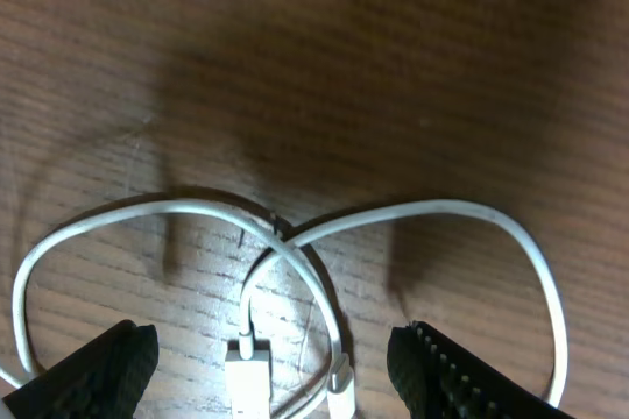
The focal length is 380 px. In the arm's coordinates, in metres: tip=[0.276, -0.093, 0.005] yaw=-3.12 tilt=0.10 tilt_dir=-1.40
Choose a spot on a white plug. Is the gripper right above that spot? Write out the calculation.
White plug: pixel (246, 371)
Spot straight below the gripper: (271, 307)
Offset right in the picture ≈ -0.008 m
Offset up in the picture ≈ -0.023 m
Picture right, in the arm's axes = (cos(yaw), sin(yaw)) = (cos(-3.12), sin(-3.12)) = (-1.000, -0.022)
Picture up, in the arm's axes = (-sin(yaw), cos(yaw)) = (0.022, -1.000)
Move = offset right × picture right + offset up × picture up = -0.008 × (-1.000, -0.022) + (-0.023) × (0.022, -1.000) = (0.007, 0.023) m
Target = tip + move = (0.276, -0.093) + (0.007, 0.023) = (0.283, -0.070) m
Distance to move = √(0.007² + 0.023²) = 0.024 m
Lined up (within 0.02 m)? 0.024 ≥ 0.02, so no
